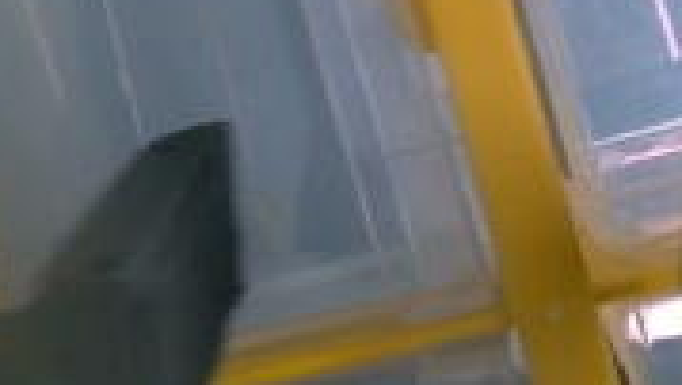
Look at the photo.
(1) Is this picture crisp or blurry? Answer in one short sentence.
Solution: The picture is blurry, with soft edges and little fine detail.
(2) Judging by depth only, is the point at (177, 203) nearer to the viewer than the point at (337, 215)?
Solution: yes
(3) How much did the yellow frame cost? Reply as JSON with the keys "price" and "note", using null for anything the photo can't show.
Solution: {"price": null, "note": "The photo doesn't show what the frame cost."}
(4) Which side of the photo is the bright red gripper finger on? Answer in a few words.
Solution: It's on the left, but it's dark, not red.
